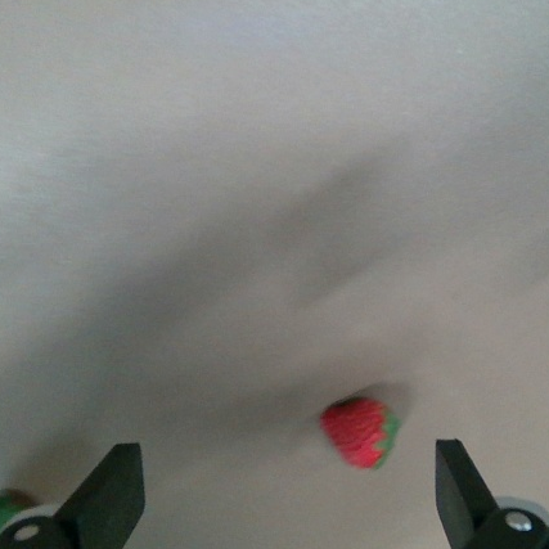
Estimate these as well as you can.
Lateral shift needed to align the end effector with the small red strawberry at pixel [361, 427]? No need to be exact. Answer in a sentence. To be in line with the small red strawberry at pixel [361, 427], the fingertips should slide 3cm to the right.
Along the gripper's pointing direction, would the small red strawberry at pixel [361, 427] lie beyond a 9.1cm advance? no
